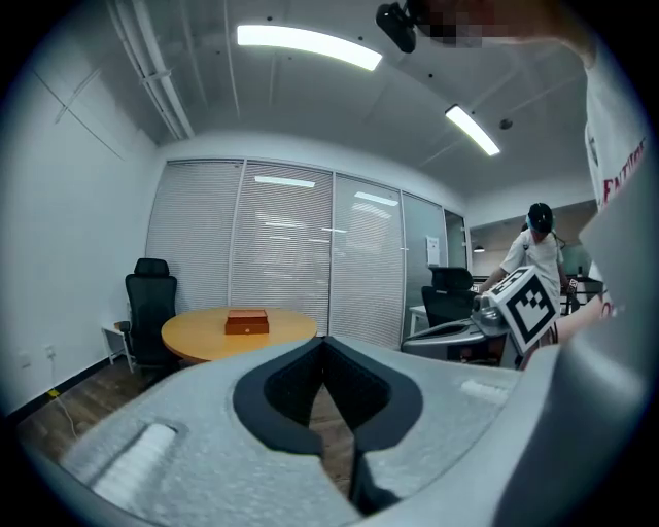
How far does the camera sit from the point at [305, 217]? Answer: It's 1.72 m away.
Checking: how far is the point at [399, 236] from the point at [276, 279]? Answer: Somewhere around 1.73 m.
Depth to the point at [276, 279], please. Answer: The point at [276, 279] sits about 1.60 m away.
